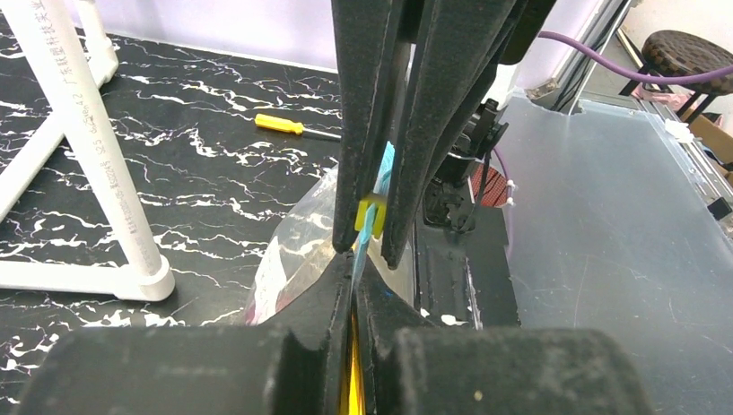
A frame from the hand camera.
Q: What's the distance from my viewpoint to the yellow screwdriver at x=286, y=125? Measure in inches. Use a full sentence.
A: From the viewpoint of this photo, the yellow screwdriver at x=286, y=125 is 22.4 in away.
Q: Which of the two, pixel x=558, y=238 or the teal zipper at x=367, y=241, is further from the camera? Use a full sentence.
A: Given pixel x=558, y=238 and the teal zipper at x=367, y=241, the farther one from the lens is pixel x=558, y=238.
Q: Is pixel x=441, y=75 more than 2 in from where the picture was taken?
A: yes
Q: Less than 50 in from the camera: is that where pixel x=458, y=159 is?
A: yes
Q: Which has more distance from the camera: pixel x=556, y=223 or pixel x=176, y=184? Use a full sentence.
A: In terms of distance to the camera, between pixel x=176, y=184 and pixel x=556, y=223 the larger belongs to pixel x=556, y=223.
